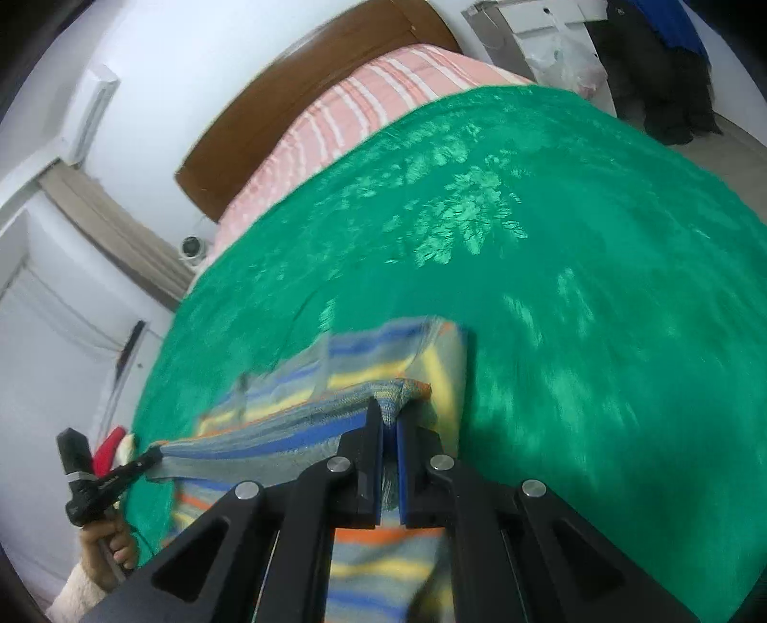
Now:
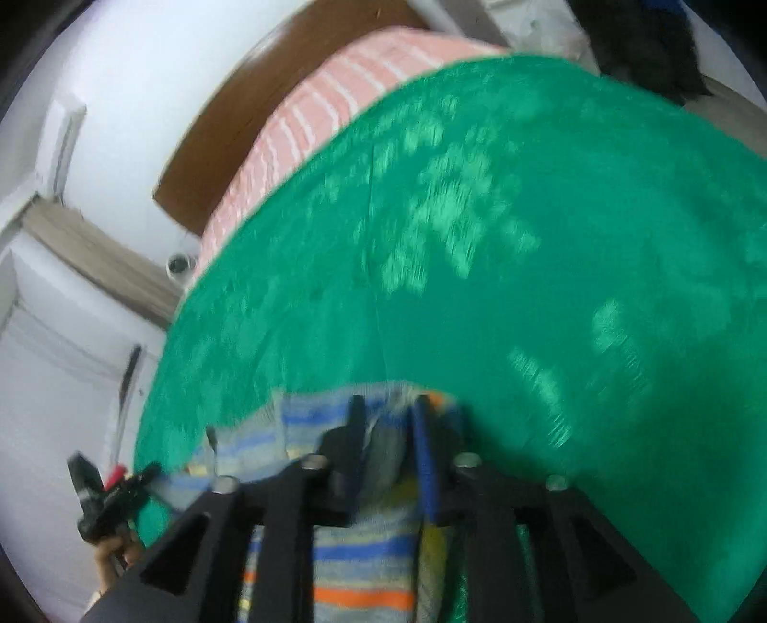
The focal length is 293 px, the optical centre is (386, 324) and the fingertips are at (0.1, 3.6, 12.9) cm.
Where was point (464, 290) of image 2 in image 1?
[474, 262]
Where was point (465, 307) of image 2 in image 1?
[476, 275]
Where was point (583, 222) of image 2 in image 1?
[561, 224]
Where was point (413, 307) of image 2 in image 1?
[439, 274]
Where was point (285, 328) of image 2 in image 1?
[324, 293]
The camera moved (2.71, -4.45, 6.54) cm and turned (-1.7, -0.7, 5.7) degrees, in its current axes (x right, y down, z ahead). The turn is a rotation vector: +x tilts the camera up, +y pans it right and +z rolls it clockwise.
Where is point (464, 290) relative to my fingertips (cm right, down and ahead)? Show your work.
In image 1: (474, 262)
Lens distortion: too large to triangulate
Depth: about 16.0 cm
Right of the camera = (x - centre x) * depth / focal length = (464 - 386) * 16.0 / 293 = 4.3 cm
Down from the camera = (y - centre y) * depth / focal length = (290 - 324) * 16.0 / 293 = -1.9 cm
From the fingertips = (right, down, depth) - fingertips = (4.3, -1.9, 16.0) - (0.1, 3.6, 12.9) = (4.2, -5.5, 3.1) cm
Between the fingers? no
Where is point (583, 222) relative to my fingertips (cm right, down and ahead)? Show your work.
In image 1: (561, 224)
Lens distortion: too large to triangulate
Depth: about 12.3 cm
Right of the camera: about 10.5 cm
Down from the camera: about -5.5 cm
From the fingertips = (right, down, depth) - fingertips = (10.5, -5.5, 12.3) - (0.1, 3.6, 12.9) = (10.4, -9.1, -0.6) cm
Between the fingers? no
